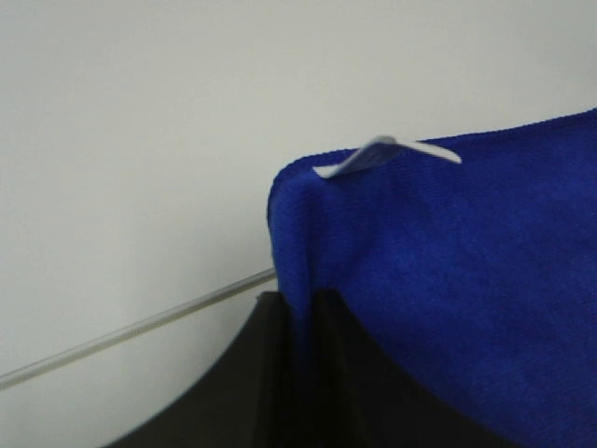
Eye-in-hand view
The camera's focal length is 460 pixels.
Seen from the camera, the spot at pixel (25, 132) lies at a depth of 221 millimetres.
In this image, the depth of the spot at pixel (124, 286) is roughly 163 millimetres.
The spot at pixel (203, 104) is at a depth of 228 millimetres.
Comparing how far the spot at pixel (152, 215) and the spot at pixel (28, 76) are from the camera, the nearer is the spot at pixel (152, 215).
